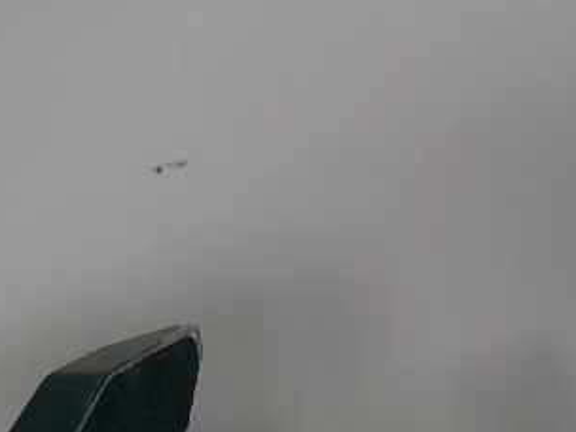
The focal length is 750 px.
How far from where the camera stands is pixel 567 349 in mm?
151

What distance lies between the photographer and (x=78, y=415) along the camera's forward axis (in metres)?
0.07

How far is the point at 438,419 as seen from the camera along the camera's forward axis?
145mm

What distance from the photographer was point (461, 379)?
0.499ft
